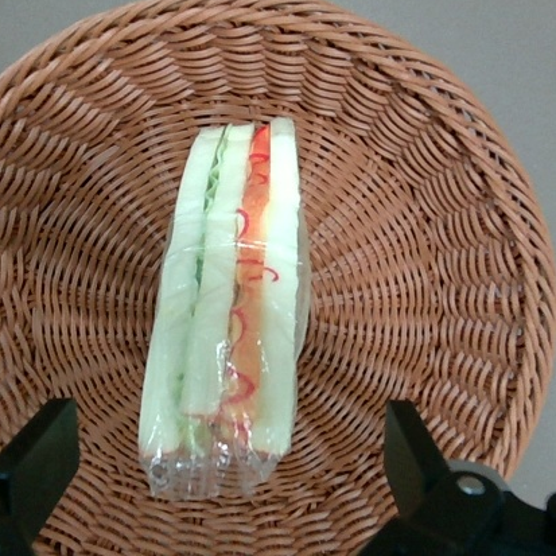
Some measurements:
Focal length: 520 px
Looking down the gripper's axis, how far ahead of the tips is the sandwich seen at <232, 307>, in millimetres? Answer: 19 millimetres more.
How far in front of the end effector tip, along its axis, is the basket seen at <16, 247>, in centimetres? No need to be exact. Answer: 10 centimetres ahead.
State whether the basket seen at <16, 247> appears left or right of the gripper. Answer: That's left.
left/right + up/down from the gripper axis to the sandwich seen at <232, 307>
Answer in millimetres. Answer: The gripper should go 2 millimetres left and 27 millimetres up.
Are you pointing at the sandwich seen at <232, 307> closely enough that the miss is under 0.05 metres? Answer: yes
